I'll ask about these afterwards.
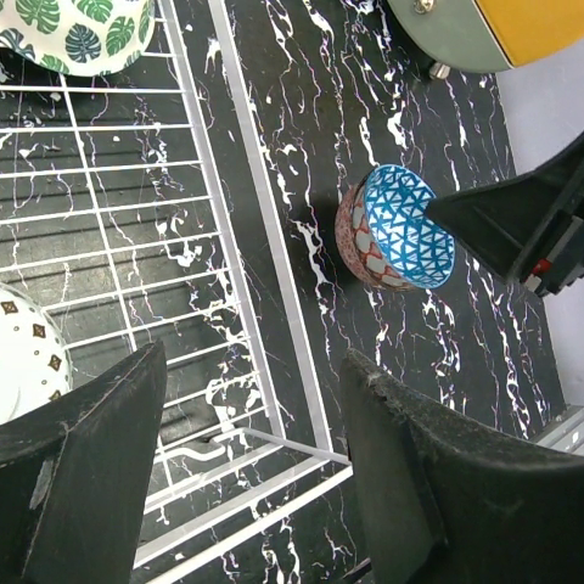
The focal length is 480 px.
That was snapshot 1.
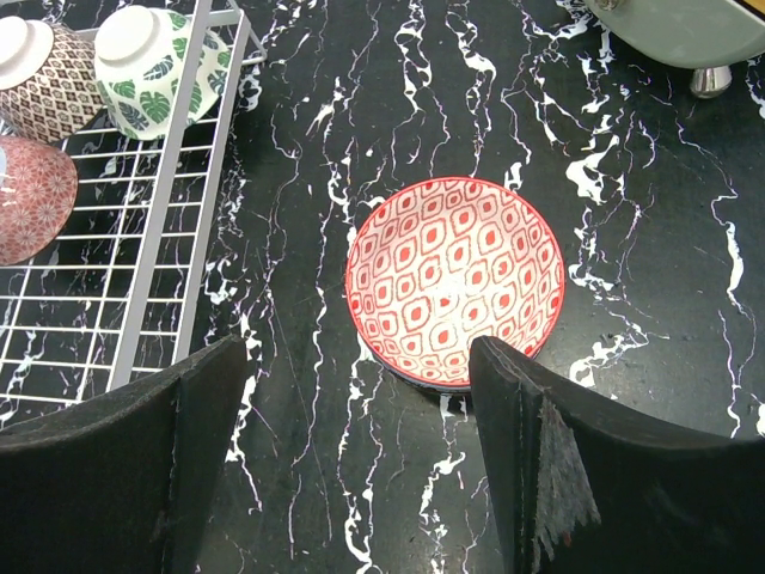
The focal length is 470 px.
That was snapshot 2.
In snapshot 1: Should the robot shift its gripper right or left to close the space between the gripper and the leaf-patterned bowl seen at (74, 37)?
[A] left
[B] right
[A] left
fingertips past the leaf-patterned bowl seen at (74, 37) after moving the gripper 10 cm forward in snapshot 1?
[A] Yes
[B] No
[B] No
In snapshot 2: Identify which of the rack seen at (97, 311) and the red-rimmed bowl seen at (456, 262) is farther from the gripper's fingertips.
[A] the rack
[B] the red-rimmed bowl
[A] the rack
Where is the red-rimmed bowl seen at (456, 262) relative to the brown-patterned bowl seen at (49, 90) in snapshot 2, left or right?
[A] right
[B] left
[A] right
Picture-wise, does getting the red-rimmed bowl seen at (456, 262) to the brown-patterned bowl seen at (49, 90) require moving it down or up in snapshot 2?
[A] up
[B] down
[A] up
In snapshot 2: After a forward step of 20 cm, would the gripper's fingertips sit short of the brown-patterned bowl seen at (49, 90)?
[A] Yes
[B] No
[A] Yes
